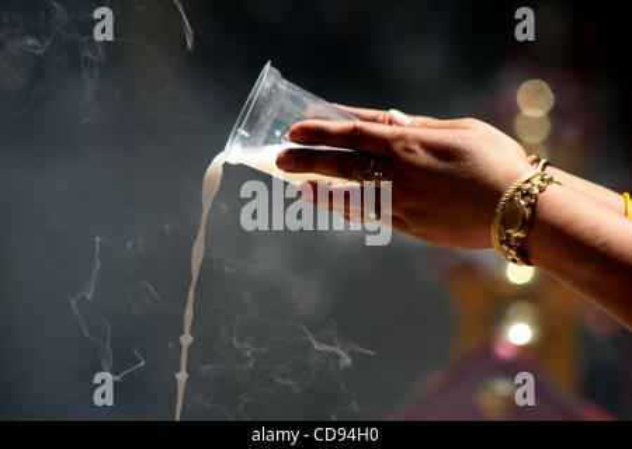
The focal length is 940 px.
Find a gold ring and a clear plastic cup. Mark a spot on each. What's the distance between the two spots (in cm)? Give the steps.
Gold ring: at (370, 174), depth ≈ 65.4 cm
Clear plastic cup: at (275, 125), depth ≈ 67.8 cm
Offset in the image plane ≈ 7.6 cm
Depth offset = 67.8 − 65.4 = 2.4 cm
Straight-line distance = √(offset in the image plane² + depth offset²) = √(7.6² + 2.4²) = 8.0 cm
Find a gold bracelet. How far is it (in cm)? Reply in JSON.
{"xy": [520, 218], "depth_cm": 60.5}
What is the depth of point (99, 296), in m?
0.769
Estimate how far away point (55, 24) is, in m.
0.734
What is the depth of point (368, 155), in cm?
65.2
